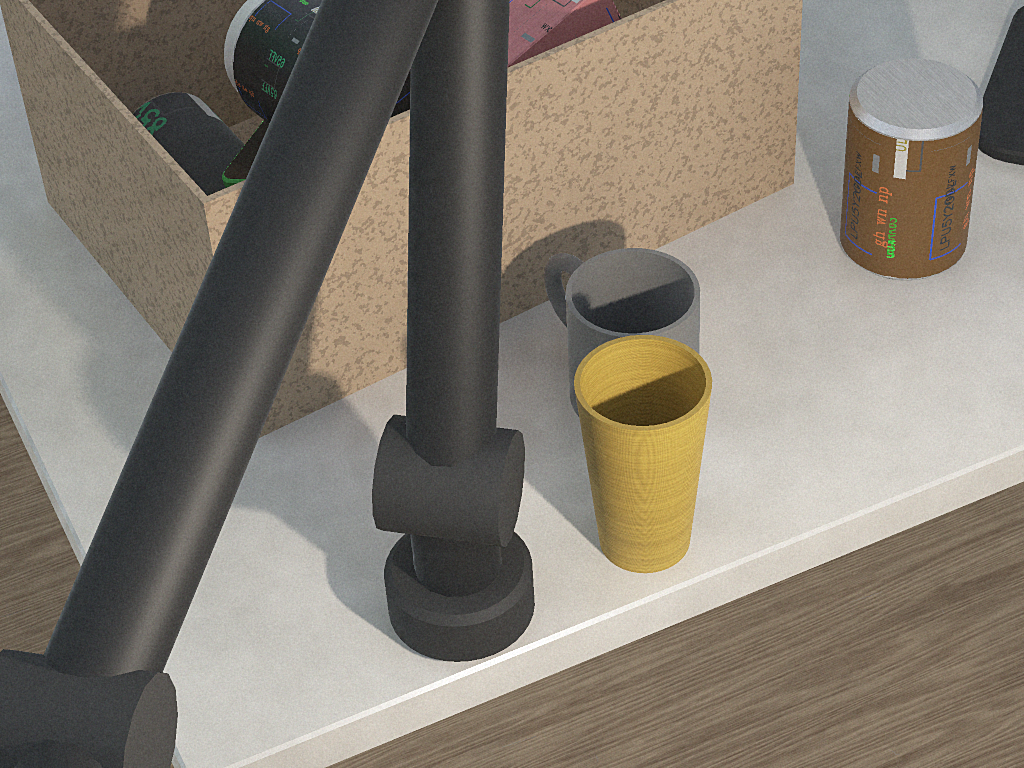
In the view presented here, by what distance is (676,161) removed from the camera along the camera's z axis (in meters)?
1.324

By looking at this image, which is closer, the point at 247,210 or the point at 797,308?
the point at 247,210

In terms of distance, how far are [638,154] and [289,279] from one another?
0.452 m

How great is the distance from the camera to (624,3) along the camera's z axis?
147.5 cm

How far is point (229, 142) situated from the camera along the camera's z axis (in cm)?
134.8

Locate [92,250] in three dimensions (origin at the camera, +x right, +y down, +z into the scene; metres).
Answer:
(-0.252, -0.080, 1.374)

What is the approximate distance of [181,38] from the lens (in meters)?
1.399

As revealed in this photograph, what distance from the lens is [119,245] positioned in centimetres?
131.4

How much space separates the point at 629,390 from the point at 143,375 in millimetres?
306

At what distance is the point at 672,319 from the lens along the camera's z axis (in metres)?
1.266

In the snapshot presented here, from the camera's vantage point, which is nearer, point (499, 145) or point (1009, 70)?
point (499, 145)

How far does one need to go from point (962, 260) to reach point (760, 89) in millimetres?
155

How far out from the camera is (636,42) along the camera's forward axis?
1248 mm

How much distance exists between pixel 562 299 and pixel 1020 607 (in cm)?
86.3

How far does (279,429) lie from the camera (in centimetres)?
126.4

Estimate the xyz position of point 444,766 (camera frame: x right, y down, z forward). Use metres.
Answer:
(-0.056, 0.319, 1.907)

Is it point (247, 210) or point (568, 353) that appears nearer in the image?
point (247, 210)
